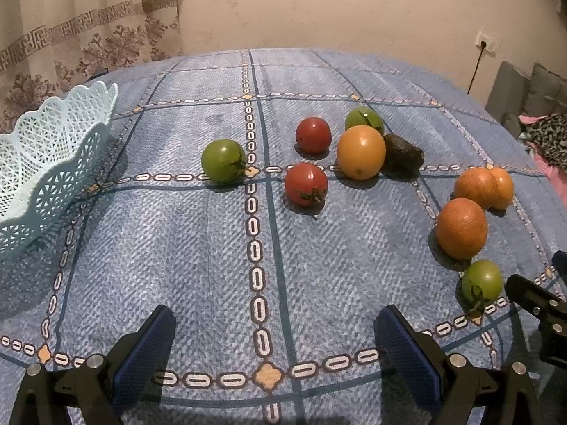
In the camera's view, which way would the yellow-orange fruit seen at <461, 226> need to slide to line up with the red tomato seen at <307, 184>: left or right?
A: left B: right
A
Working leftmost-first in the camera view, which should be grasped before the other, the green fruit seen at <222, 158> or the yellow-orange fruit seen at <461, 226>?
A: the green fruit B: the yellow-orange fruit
A
